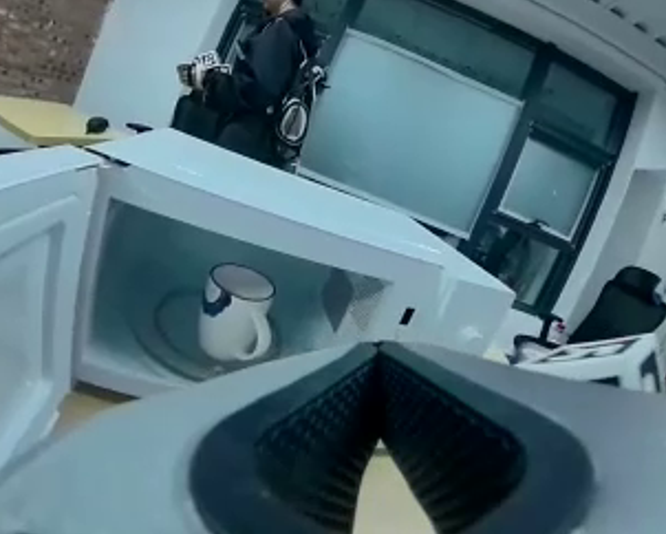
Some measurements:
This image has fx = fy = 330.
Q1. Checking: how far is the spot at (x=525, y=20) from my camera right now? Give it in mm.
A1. ~1897 millimetres

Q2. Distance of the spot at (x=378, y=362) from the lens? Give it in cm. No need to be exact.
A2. ~11 centimetres

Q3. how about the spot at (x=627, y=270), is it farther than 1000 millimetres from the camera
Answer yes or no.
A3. yes

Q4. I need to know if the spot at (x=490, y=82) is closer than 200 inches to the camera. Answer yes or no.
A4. yes

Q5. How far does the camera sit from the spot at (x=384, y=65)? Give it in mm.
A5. ~2331 millimetres

